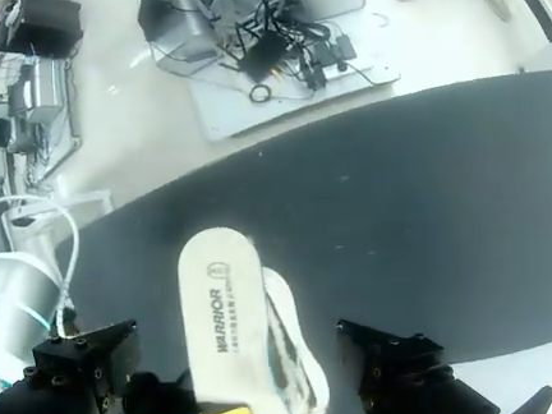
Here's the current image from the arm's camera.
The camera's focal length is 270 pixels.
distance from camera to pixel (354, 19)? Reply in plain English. Pixel (354, 19) has a depth from the camera of 31.2 in.
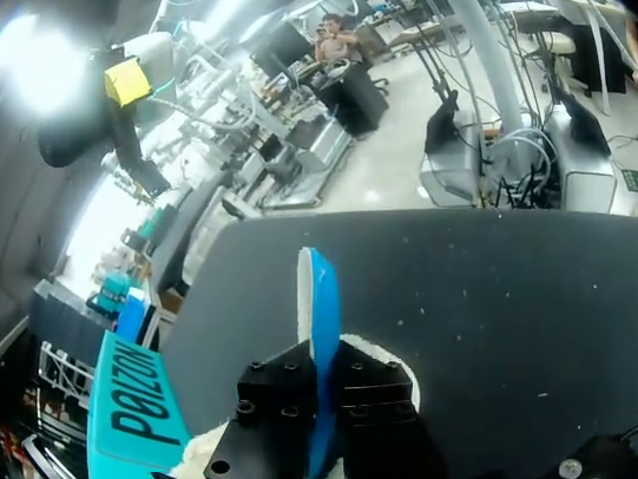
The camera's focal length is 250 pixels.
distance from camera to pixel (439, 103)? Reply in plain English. Pixel (439, 103) has a depth from the camera of 63.5 in.
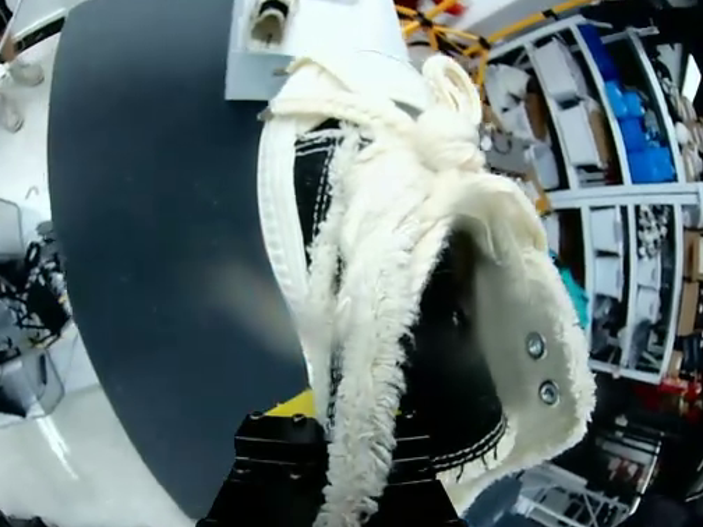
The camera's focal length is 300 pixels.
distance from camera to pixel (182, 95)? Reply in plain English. Pixel (182, 95) has a depth from the camera of 15.1 in.
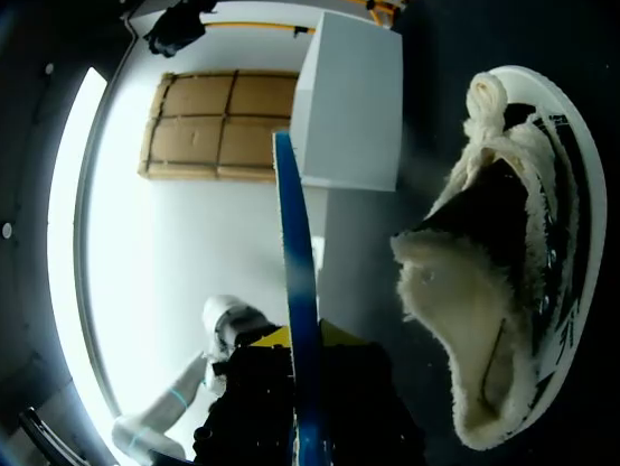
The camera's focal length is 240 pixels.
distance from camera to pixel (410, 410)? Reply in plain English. Pixel (410, 410) has a depth from the camera of 8.5 in.
